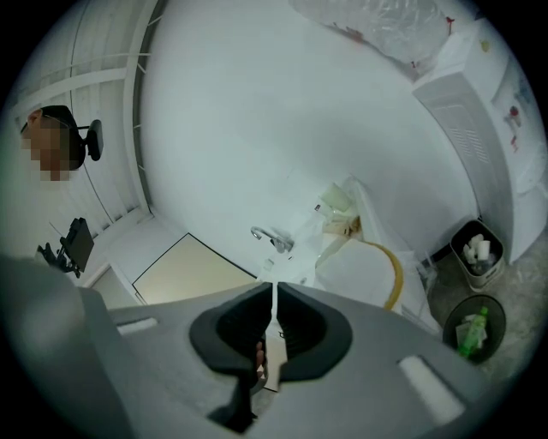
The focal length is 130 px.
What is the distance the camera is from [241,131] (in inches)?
20.73

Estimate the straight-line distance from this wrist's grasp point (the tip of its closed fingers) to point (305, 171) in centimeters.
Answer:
50.9

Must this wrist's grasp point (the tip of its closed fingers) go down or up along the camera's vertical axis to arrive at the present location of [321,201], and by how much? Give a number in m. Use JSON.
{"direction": "up", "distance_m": 0.119}

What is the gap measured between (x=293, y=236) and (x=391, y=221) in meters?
0.52

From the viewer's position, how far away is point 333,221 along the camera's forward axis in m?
0.43

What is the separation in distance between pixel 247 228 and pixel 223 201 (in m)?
0.25

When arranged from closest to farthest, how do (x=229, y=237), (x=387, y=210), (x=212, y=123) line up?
1. (x=387, y=210)
2. (x=212, y=123)
3. (x=229, y=237)

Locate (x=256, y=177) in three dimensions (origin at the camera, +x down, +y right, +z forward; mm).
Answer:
(-207, -97, 642)

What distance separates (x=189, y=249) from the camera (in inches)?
52.26

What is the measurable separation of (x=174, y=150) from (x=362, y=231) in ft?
4.02

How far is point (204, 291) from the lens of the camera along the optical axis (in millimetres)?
1108

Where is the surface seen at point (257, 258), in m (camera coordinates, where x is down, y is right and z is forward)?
(0.345, -0.154, 1.074)

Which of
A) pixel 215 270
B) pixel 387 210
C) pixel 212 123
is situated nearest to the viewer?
pixel 387 210

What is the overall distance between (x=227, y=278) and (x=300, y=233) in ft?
3.26

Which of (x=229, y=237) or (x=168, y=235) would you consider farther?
(x=168, y=235)

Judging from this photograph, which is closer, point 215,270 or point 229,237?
point 229,237

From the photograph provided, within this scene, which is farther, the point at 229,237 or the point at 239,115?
the point at 229,237

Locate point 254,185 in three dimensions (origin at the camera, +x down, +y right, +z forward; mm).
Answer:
(-174, -110, 673)

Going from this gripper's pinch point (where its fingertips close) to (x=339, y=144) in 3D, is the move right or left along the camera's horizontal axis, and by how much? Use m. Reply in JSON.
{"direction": "right", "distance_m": 0.245}

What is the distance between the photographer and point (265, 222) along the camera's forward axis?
0.79m

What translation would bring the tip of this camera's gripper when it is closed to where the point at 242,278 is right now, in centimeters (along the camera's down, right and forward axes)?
(58.0, -33.7, 116.5)

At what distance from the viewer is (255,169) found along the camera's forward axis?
616mm

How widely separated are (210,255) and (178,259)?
0.38m

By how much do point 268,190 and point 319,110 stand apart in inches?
16.73

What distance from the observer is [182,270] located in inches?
45.97

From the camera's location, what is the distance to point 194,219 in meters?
1.17

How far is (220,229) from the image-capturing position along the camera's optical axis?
1.06m
